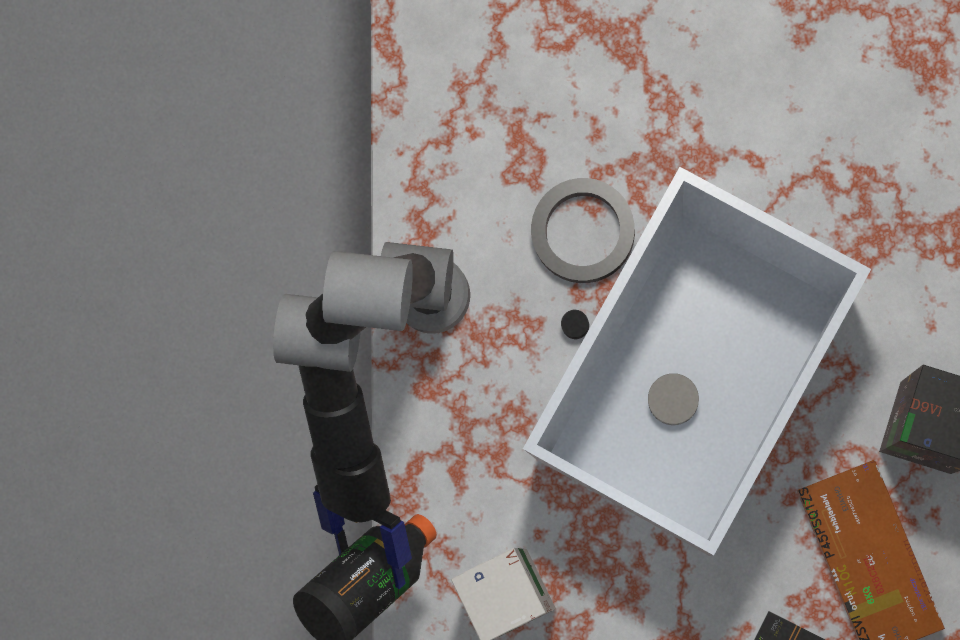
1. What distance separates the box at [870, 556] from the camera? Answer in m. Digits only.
2.24
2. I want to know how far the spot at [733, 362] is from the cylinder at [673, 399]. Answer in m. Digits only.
0.08
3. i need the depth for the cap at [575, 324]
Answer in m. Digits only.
2.29
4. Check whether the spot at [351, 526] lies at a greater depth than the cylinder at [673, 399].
yes
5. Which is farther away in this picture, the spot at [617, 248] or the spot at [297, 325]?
spot at [617, 248]
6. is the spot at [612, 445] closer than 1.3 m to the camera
no
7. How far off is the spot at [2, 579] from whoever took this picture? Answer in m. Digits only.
2.99
